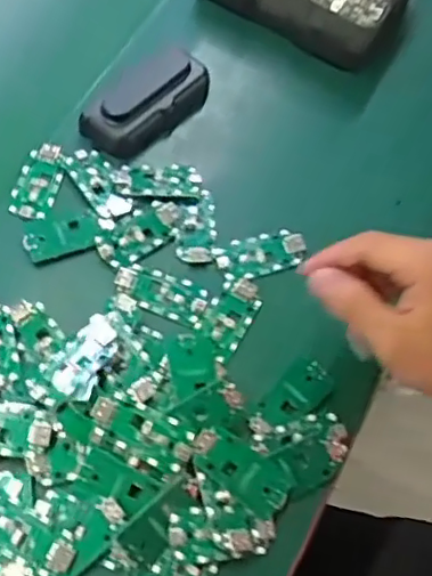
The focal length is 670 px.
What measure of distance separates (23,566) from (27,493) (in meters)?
0.042

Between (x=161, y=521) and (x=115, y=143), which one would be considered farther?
(x=115, y=143)

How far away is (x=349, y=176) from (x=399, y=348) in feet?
1.169

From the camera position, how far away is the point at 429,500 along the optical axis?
4.026ft

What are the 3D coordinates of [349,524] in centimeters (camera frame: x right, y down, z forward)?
(12.7, 22.9, 63.9)

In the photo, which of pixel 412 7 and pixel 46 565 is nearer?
pixel 46 565

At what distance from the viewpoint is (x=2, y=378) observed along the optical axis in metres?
0.410

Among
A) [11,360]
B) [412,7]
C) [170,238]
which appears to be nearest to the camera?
[11,360]

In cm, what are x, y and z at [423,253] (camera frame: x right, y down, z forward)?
(11.2, -1.7, 38.1)

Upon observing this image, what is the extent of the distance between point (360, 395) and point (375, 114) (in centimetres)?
27.5

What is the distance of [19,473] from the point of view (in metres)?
0.390

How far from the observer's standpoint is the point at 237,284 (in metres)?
0.475

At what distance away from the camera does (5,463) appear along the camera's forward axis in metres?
0.389

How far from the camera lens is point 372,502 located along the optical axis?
1232mm

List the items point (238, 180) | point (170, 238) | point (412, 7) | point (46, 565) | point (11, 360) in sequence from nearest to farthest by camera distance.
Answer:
point (46, 565) < point (11, 360) < point (170, 238) < point (412, 7) < point (238, 180)

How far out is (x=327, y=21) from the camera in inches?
22.53

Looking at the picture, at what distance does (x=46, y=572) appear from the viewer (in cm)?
36.2

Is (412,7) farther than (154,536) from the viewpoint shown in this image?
Yes

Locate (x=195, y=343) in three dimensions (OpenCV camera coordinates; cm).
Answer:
(-1.5, 3.8, 44.0)

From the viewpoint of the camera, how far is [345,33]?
57.2 cm

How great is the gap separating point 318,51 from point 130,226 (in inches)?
9.46

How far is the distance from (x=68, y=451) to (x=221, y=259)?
0.570 feet

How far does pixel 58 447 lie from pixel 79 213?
0.174 metres
